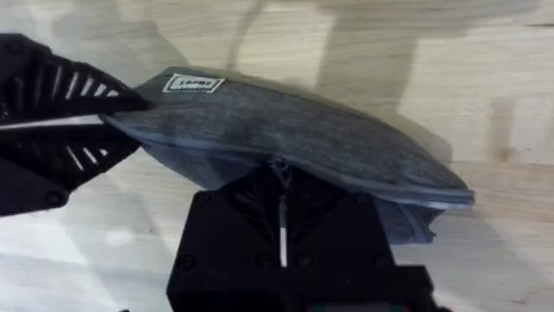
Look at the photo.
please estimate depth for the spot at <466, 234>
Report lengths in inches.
It's roughly 9.8 inches from the lens.

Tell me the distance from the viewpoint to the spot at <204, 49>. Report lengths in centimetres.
It's 24.1 centimetres away.

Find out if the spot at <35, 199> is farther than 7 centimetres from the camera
yes

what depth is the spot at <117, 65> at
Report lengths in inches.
I'd say 10.2 inches.

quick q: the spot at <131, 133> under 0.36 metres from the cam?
yes

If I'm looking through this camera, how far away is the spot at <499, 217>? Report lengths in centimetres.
Roughly 23.8 centimetres.

